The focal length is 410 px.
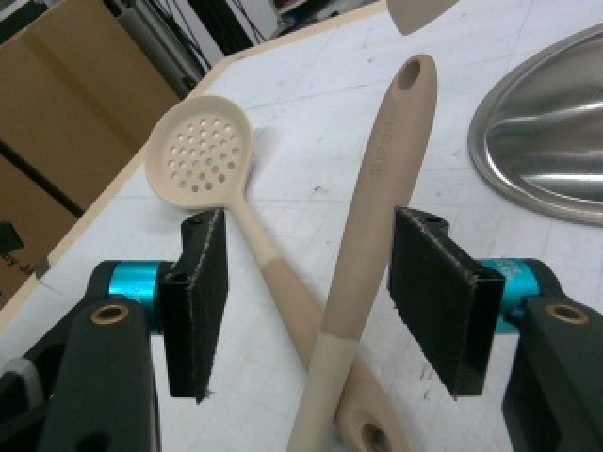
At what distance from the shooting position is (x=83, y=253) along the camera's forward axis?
1.337 ft

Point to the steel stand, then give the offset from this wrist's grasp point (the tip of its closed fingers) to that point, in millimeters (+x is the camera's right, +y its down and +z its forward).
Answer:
[585, 149], offset (124, -40, 76)

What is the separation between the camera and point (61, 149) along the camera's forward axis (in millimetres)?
1625

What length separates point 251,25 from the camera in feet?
4.527

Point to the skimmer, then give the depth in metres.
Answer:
[204, 157], 0.348 metres

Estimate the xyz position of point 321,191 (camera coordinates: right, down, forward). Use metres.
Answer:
(0.012, -0.023, 0.275)

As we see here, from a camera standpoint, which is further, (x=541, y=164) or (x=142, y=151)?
(x=142, y=151)

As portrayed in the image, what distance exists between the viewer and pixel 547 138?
20.3cm

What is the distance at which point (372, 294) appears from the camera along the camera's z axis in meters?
0.154

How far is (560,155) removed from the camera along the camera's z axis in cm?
19.4

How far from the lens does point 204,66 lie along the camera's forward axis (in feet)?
4.131

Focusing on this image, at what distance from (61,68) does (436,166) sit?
183.3 cm

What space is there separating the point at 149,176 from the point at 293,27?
8.493 feet

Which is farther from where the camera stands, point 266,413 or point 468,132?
point 468,132

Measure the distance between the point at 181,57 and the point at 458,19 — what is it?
1923 mm

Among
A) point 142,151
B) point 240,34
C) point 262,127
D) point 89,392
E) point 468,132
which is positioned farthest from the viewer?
point 240,34

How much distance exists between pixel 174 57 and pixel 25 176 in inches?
35.15

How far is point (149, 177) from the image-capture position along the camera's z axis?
1.133ft

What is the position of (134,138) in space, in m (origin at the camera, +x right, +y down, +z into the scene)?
(-0.774, -0.406, 1.835)
